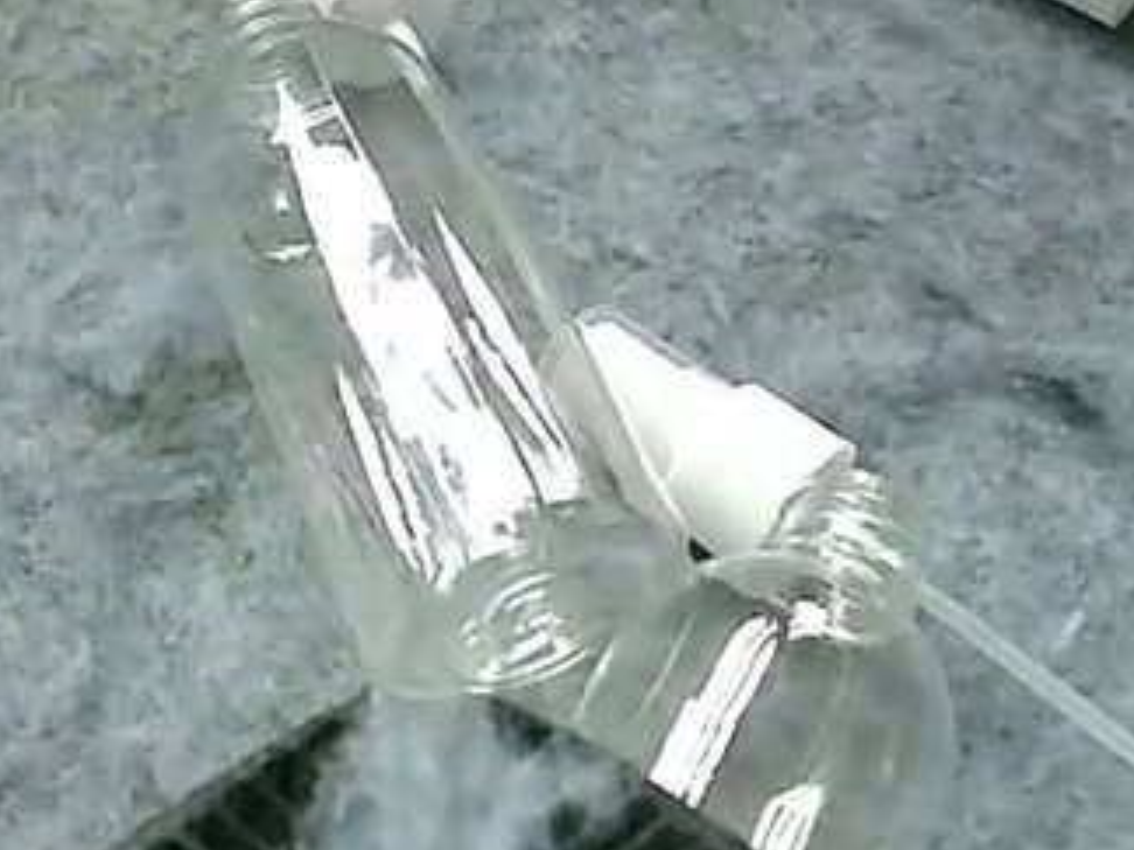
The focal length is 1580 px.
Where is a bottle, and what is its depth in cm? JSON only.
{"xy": [491, 533], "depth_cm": 17.4}
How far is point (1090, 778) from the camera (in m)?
0.202
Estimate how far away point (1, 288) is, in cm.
23.7
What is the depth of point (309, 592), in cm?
21.2
